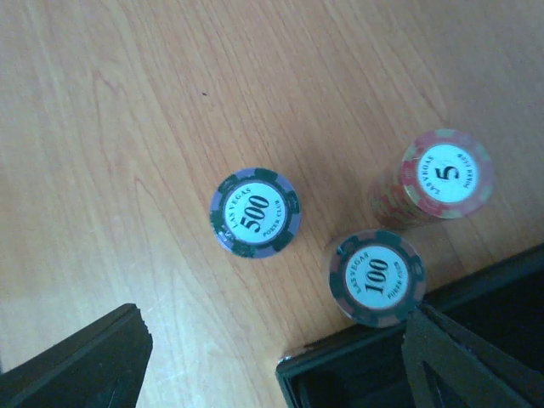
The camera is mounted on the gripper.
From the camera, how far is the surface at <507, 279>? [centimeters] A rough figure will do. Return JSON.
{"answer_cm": 17}
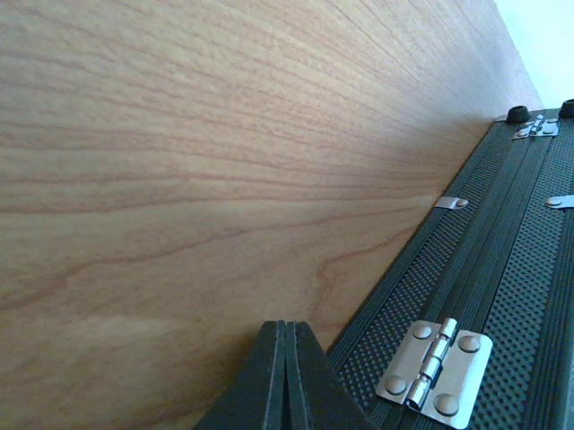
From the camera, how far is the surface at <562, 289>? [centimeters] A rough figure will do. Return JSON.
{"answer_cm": 12}
